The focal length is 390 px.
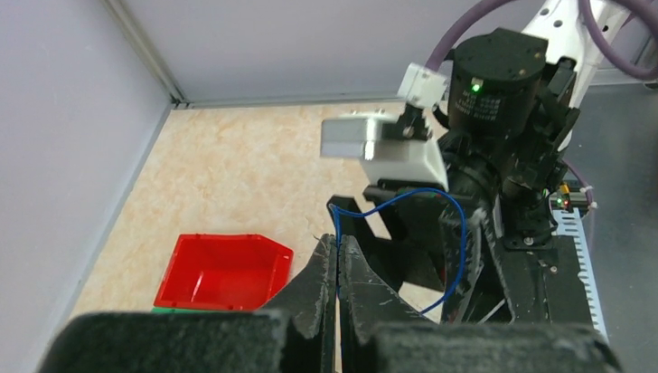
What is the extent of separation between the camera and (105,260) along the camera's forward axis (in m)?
0.73

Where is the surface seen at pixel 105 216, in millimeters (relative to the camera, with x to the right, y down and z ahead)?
(-448, 61, 787)

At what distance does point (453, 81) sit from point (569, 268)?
442 millimetres

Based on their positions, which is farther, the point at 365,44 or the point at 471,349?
the point at 365,44

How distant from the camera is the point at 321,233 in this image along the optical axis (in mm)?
674

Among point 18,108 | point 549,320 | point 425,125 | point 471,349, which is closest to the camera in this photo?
point 471,349

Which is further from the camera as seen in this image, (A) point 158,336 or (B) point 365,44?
(B) point 365,44

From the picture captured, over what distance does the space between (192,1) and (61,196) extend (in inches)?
17.46

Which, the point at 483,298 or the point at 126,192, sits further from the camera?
the point at 126,192

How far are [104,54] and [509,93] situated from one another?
821 millimetres

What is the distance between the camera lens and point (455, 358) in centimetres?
3.1

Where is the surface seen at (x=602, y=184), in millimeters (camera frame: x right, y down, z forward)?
(446, -4, 620)

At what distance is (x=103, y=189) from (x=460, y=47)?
772 millimetres

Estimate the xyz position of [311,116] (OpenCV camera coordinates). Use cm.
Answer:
(-3.7, -15.0, 84.2)

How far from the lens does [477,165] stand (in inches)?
10.72

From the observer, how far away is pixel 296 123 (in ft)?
2.75

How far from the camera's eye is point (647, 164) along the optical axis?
623 millimetres

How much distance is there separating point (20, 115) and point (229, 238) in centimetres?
39.2

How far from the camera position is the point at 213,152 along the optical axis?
0.84m

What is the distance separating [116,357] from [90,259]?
839 millimetres

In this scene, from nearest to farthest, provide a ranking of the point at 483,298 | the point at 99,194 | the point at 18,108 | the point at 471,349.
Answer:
the point at 471,349, the point at 483,298, the point at 18,108, the point at 99,194

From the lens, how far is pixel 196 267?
2.168 feet

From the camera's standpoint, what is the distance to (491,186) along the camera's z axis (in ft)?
0.90
